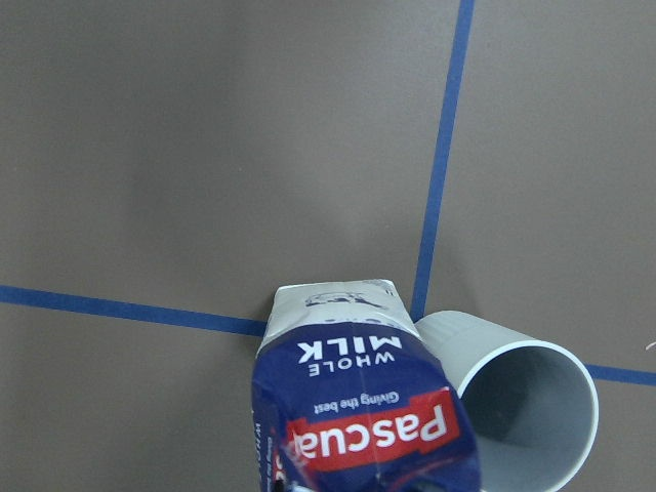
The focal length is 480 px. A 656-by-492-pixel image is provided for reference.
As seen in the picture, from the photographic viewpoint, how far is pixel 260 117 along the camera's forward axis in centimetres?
29.7

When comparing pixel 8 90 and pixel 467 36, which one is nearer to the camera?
pixel 8 90

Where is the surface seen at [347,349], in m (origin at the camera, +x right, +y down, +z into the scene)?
(0.007, 0.035, 0.168)

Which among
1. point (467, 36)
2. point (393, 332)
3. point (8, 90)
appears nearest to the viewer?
point (393, 332)

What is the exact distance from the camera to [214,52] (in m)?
0.290

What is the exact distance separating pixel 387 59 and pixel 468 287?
16.1 centimetres

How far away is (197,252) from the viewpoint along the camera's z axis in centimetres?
29.6

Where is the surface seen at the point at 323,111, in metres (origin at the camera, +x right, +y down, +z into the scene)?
(-0.003, -0.088, 0.304)

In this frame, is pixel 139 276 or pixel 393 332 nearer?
pixel 393 332

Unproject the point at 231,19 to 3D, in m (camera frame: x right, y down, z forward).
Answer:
(-0.059, -0.140, 0.291)

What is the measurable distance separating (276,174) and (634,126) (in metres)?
0.262

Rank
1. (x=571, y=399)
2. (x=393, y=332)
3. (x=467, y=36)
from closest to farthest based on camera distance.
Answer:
(x=393, y=332) < (x=571, y=399) < (x=467, y=36)

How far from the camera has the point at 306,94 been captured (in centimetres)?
30.1

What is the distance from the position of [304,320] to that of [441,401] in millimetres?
68

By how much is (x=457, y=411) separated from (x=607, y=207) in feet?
0.859

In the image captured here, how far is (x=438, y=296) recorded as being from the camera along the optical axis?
0.326m

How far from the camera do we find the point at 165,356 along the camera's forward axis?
0.972ft

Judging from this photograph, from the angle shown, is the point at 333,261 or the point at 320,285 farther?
the point at 333,261

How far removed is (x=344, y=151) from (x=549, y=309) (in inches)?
7.29

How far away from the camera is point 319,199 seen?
0.307m

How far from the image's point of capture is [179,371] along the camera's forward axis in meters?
0.298

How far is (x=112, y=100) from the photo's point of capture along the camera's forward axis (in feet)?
0.925

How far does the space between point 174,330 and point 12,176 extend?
129 millimetres
